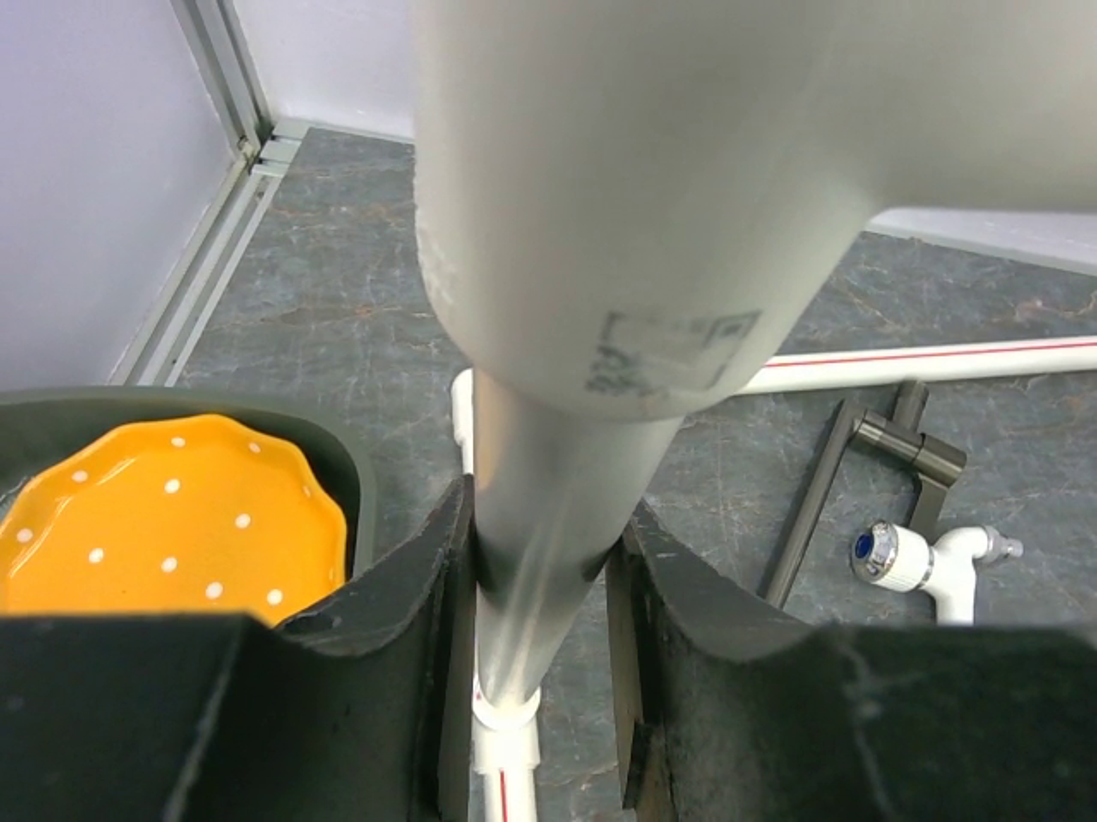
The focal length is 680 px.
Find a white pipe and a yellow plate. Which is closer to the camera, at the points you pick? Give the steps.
White pipe: at (935, 363), depth ≈ 47.1 cm
Yellow plate: at (196, 512), depth ≈ 36.4 cm
Compare the depths: 36.4 < 47.1
Answer: yellow plate
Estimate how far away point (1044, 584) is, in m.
0.422
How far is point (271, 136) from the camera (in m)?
0.580
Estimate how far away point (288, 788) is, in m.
0.042
